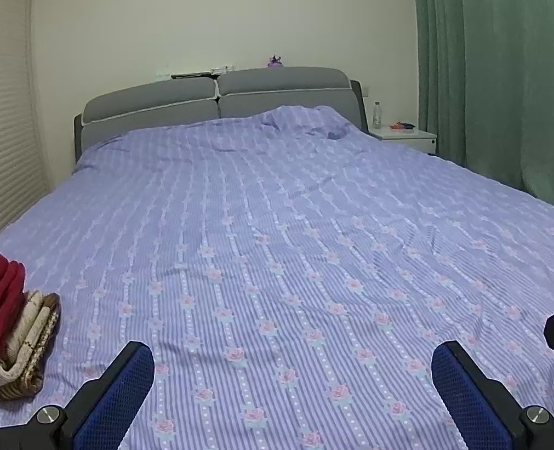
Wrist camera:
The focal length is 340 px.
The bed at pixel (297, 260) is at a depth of 56.7 centimeters.
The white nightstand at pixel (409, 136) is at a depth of 213.3 centimeters.
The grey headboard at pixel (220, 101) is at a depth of 187.1 centimeters.
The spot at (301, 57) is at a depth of 205.9 centimeters.
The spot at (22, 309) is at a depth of 37.9 centimeters.
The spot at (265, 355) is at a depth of 38.4 centimeters.
